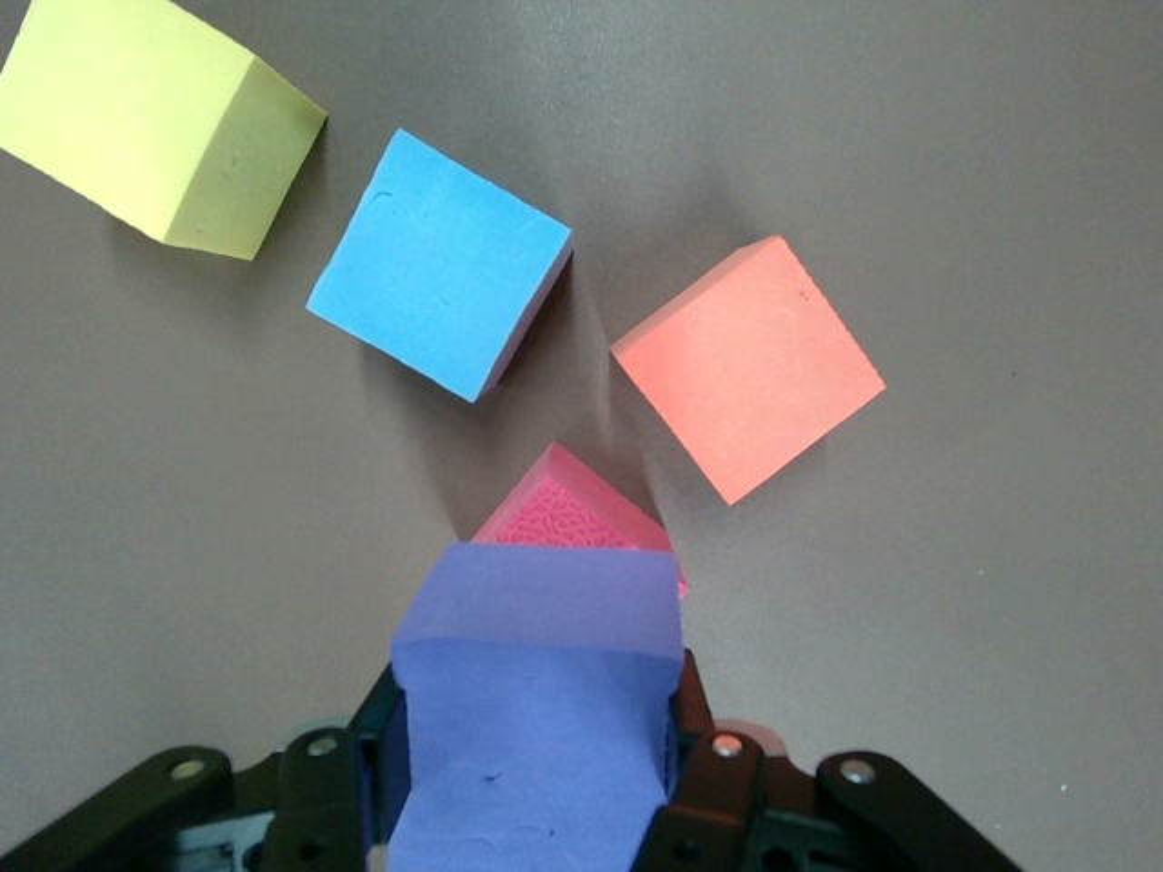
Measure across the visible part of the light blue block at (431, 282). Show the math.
Real size ≈ 6.0 cm
Edges: (391, 355), (488, 182)
Size in pixels = √((488 - 391)² + (355 - 182)²) = 198 px
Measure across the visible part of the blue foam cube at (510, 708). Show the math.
Real size ≈ 5.0 cm
Edges: (408, 707), (668, 711)
Size in pixels = √((668 - 408)² + (711 - 707)²) = 260 px
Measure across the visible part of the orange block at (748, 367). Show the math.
Real size ≈ 6.0 cm
Edges: (671, 426), (829, 306)
Size in pixels = √((829 - 671)² + (426 - 306)²) = 198 px
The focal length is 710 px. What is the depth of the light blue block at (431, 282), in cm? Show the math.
Distance = focal length × real size / size in pixels = 710 × 6.0 / 198 = 21.5 cm
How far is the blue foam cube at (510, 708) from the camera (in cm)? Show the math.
Distance = focal length × real size / size in pixels = 710 × 5.0 / 260 = 13.7 cm
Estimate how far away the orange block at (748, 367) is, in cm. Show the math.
Distance = focal length × real size / size in pixels = 710 × 6.0 / 198 = 21.5 cm
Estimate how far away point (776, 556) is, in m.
0.291
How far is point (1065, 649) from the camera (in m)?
0.299
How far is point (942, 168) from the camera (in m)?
0.265
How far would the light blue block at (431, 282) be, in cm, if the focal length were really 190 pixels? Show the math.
Distance = focal length × real size / size in pixels = 190 × 6.0 / 198 = 5.8 cm
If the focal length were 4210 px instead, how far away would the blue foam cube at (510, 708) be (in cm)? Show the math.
Distance = focal length × real size / size in pixels = 4210 × 5.0 / 260 = 81.0 cm
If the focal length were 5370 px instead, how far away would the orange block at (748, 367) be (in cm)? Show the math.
Distance = focal length × real size / size in pixels = 5370 × 6.0 / 198 = 162.7 cm
